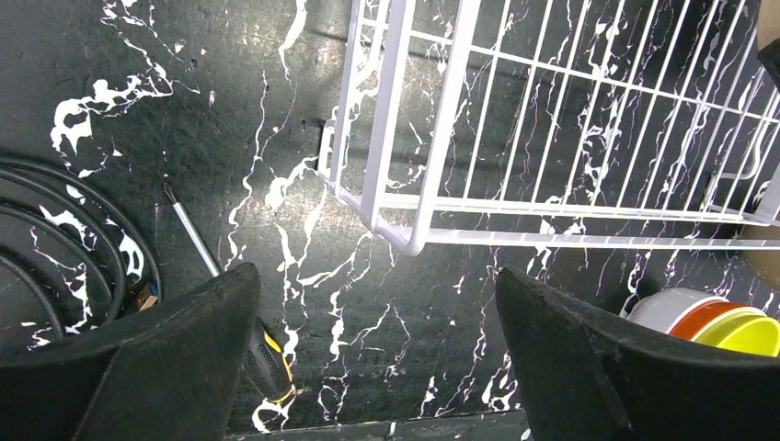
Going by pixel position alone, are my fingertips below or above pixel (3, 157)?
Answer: In the image, the fingertips are below pixel (3, 157).
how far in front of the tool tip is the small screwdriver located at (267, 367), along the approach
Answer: About 9 mm.
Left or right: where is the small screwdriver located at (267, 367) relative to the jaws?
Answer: Should be left.
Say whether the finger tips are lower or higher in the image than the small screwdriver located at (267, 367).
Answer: In the image, the finger tips appear higher than the small screwdriver located at (267, 367).
